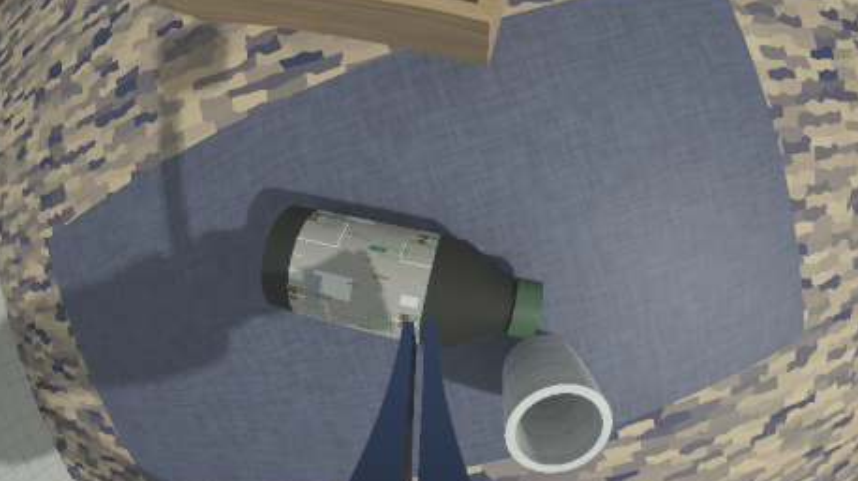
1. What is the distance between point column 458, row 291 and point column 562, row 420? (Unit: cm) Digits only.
10.3
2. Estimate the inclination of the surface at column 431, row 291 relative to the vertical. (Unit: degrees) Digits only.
75
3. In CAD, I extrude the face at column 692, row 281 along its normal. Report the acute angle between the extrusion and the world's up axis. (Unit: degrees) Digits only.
0
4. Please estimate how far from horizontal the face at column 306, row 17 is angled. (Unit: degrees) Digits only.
90
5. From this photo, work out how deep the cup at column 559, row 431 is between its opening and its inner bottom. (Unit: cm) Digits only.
6.6
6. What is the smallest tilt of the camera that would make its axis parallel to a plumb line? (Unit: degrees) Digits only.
10
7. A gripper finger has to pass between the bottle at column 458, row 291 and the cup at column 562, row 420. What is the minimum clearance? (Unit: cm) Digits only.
1.1
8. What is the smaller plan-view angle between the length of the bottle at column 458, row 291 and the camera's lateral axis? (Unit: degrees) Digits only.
11
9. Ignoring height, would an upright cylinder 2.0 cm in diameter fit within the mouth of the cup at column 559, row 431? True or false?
true
